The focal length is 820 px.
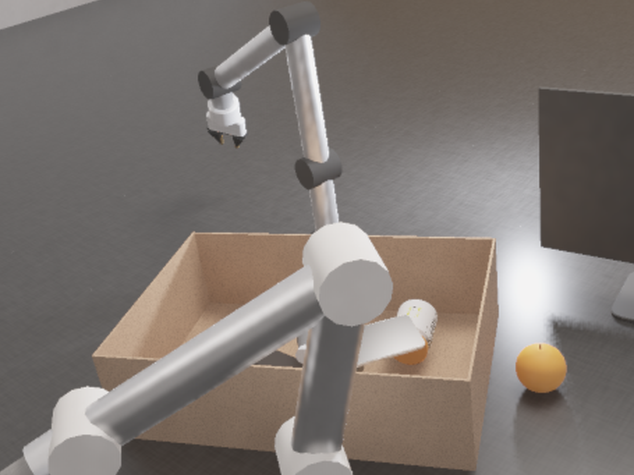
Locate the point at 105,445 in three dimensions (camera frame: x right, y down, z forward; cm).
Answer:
(-26.6, 26.1, 105.1)

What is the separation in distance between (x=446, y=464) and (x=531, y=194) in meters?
0.912

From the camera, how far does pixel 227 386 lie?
4.188 feet

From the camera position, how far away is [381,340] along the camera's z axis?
139.6 centimetres

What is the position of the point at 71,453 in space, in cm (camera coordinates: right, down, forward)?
(-30.6, 26.9, 104.6)

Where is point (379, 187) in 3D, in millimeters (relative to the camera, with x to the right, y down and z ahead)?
(162, -130, 2108)

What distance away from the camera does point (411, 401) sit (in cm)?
119.1

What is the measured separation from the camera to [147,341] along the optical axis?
148.3cm

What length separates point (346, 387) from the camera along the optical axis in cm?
103.4

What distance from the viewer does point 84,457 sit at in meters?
1.053

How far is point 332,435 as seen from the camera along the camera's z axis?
106.1 centimetres

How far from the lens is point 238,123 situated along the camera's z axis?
200.7 cm

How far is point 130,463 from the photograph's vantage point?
1347mm
